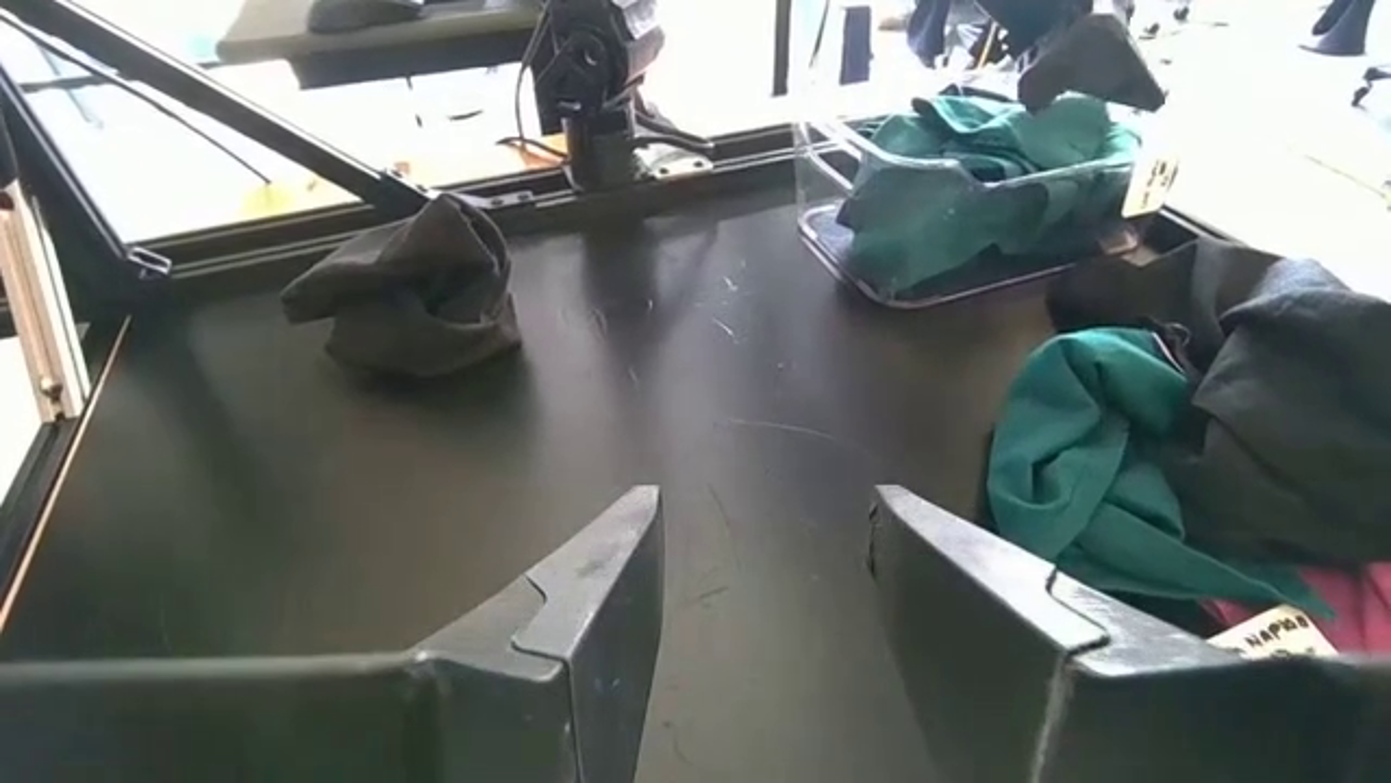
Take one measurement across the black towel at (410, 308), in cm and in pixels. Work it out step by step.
True size ≈ 9.0 cm
Endpoints: (372, 229), (441, 372)
Size in pixels = √((441 − 372)² + (372 − 229)²) = 159 px
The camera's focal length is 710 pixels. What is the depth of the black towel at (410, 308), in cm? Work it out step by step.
Distance = focal length × true size ÷ size in pixels = 710 × 9.0 ÷ 159 = 40.2 cm
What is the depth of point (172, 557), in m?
0.33
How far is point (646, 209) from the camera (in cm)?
57.2
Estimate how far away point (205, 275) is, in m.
0.49
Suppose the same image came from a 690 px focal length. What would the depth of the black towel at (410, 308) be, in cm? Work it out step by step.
Distance = focal length × true size ÷ size in pixels = 690 × 9.0 ÷ 159 = 39.1 cm
